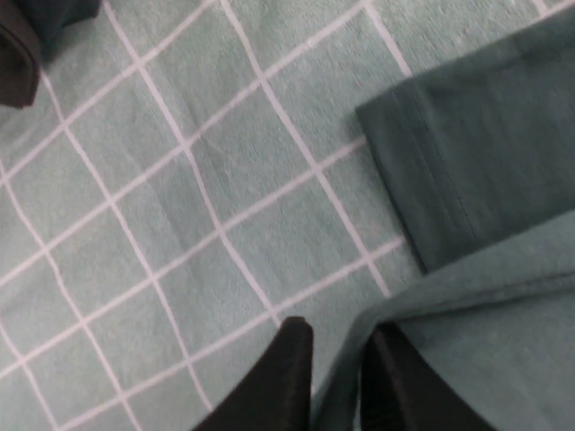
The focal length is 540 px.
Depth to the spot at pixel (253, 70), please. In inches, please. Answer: About 8.5 in.
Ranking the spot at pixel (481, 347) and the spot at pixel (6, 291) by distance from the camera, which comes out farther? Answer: The spot at pixel (6, 291).
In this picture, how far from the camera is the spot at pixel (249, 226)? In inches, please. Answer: About 8.8 in.
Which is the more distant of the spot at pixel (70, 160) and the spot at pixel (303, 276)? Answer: The spot at pixel (70, 160).
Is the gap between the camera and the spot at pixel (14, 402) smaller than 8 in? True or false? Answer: False.
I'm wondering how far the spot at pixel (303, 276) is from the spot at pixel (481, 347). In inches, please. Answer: About 2.8 in.
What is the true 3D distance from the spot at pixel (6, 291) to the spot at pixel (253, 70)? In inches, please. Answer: About 6.9 in.
